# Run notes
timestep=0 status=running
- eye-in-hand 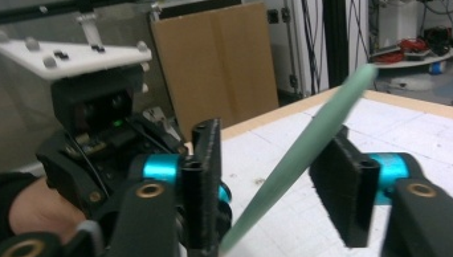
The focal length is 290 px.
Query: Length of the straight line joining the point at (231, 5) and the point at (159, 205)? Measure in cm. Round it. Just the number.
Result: 220
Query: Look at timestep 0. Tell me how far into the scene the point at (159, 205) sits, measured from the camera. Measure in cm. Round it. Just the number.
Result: 6
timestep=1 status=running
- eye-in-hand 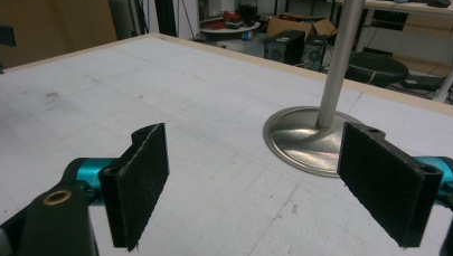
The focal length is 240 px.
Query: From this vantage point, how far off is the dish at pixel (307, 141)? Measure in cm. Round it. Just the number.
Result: 30
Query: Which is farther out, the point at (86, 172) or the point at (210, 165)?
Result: point at (210, 165)
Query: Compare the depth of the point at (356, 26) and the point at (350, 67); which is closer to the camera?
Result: point at (356, 26)
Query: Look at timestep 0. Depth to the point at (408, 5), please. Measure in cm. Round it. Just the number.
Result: 261
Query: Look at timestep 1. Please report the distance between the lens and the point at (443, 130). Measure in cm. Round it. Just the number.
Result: 33
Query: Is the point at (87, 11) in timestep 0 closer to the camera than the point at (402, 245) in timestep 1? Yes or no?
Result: no
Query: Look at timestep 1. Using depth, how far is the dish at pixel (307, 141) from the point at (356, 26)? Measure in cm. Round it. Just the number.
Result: 13
